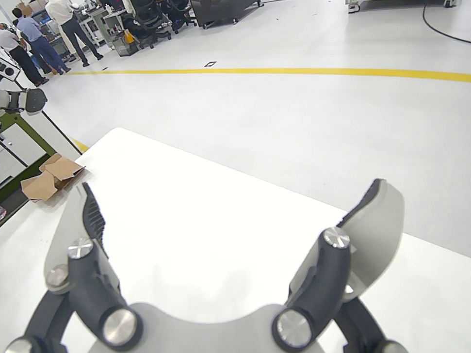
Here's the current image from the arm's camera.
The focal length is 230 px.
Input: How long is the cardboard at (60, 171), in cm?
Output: 14.0
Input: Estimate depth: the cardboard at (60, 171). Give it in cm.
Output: 59.1
